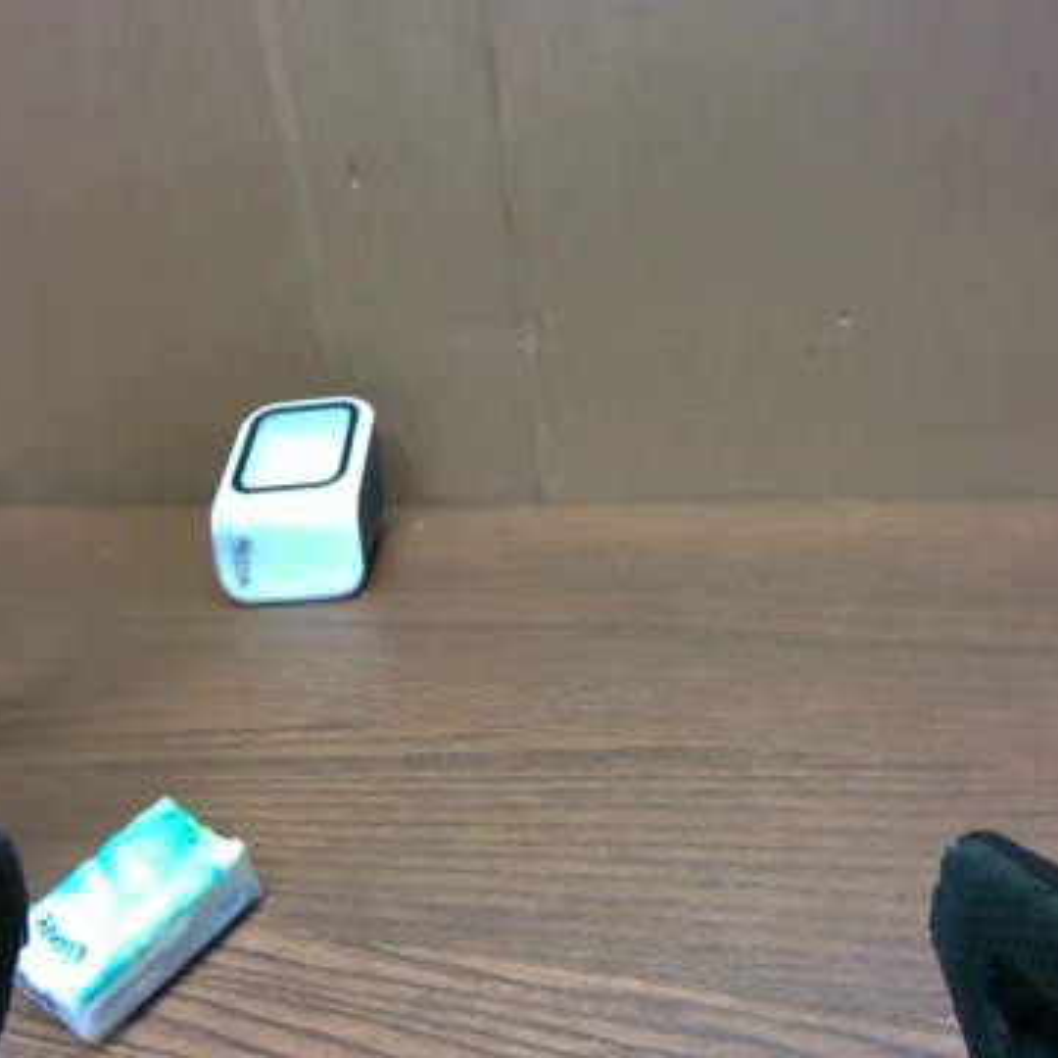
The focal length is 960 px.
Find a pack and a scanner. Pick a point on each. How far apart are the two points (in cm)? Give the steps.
Pack: at (136, 912), depth ≈ 31.7 cm
Scanner: at (298, 504), depth ≈ 55.3 cm
Gap in the image plane ≈ 14.2 cm
Depth gap = 55.3 - 31.7 = 23.6 cm
Distance = √(gap in the image plane² + depth gap²) = √(14.2² + 23.6²) = 27.5 cm
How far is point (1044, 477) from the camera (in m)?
0.57
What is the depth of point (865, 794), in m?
0.36
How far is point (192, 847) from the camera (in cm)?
34.0
